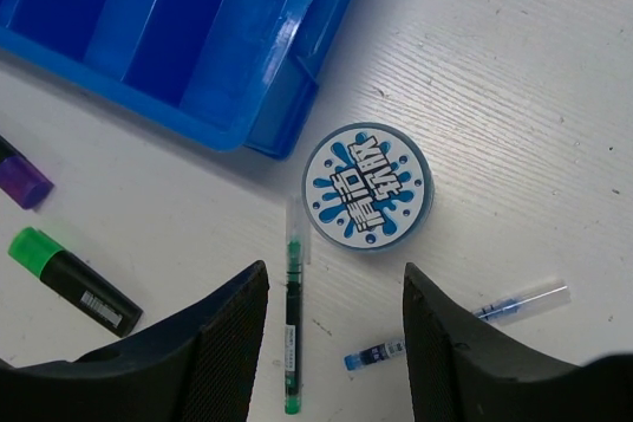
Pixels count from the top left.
Operator: left or right to line up w/ the blue four-part tray near (202, 30)?
Robot: left
Operator: So is the purple highlighter near (2, 163) left of the fingers, or right of them?
Robot: left
Operator: Is the blue pen near (554, 296) sitting left or right of the fingertips?
Robot: right
Operator: How far is the blue four-part tray near (202, 30) in front of your fingers, counting only the gripper's forward direction, in centimeters? Number only.
Robot: 20.3
